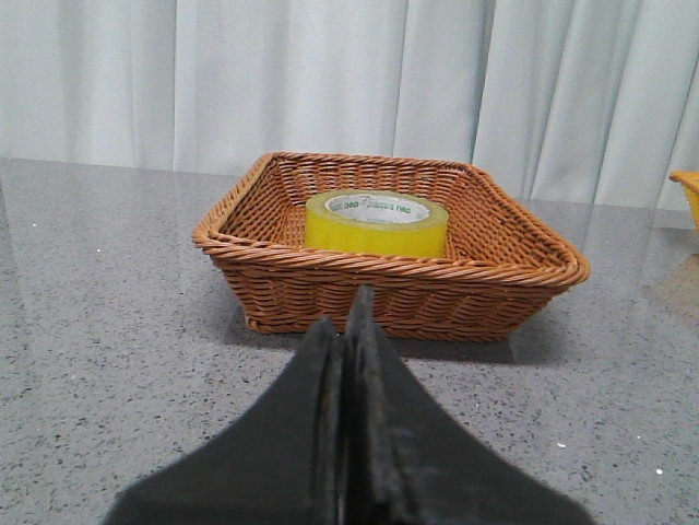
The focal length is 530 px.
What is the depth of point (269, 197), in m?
0.524
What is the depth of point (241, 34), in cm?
71.8
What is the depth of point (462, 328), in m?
0.341
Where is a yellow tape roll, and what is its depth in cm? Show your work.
Pixel: (406, 229)
Edges: (306, 216), (445, 227)
Size in pixels = √((445 − 306)² + (227 − 216)²) = 139 px
True size ≈ 10.3 cm
Depth = focal length × true size ÷ size in pixels = 530 × 10.3 ÷ 139 = 39.3 cm
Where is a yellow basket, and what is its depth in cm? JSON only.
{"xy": [678, 177], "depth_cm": 61.7}
